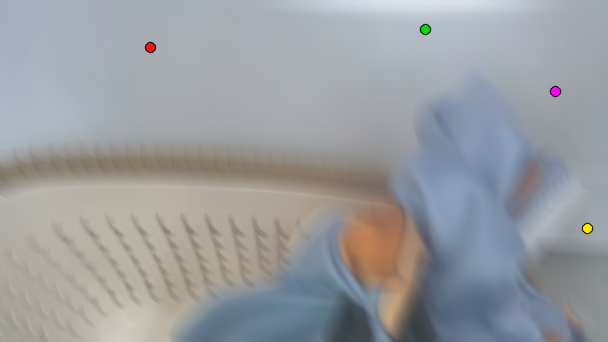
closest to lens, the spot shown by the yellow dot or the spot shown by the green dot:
the spot shown by the green dot
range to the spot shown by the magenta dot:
193 mm
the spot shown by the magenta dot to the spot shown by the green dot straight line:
65 mm
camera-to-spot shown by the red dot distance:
199 mm
